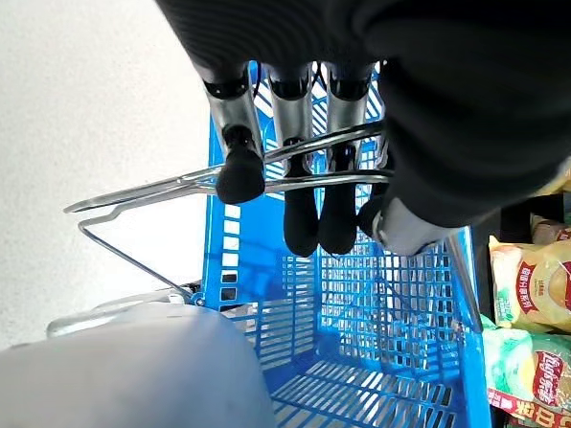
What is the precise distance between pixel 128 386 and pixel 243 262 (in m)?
0.242

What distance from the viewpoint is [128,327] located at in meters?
0.152

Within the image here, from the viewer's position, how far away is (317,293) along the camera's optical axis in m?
0.471

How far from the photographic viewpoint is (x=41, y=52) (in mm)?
576

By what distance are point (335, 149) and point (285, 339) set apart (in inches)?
13.30

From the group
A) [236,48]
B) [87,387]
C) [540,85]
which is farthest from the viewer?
[87,387]

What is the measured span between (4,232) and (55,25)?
15.56 inches

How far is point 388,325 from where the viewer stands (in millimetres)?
405

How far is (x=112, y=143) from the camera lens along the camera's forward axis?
0.581 metres

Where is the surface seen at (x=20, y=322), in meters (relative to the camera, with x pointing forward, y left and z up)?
(0.476, 0.416, -0.171)

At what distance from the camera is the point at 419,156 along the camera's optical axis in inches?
2.74

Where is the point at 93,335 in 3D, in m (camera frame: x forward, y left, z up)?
(0.144, 0.091, -0.058)

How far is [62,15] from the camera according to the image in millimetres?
603

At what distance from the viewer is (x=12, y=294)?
1.577 feet

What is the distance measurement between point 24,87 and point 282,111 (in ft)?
2.082

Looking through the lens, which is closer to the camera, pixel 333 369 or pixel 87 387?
pixel 87 387

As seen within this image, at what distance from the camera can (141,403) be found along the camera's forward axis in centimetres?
11.6

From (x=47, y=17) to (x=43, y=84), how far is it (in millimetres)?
139

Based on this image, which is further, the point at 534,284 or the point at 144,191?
the point at 534,284

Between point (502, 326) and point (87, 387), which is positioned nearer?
point (87, 387)

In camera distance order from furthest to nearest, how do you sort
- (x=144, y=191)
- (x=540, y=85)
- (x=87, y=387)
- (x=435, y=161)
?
(x=144, y=191), (x=87, y=387), (x=435, y=161), (x=540, y=85)

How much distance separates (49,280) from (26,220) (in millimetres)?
105

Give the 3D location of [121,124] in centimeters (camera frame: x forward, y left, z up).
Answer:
(59.5, 31.1, 16.8)
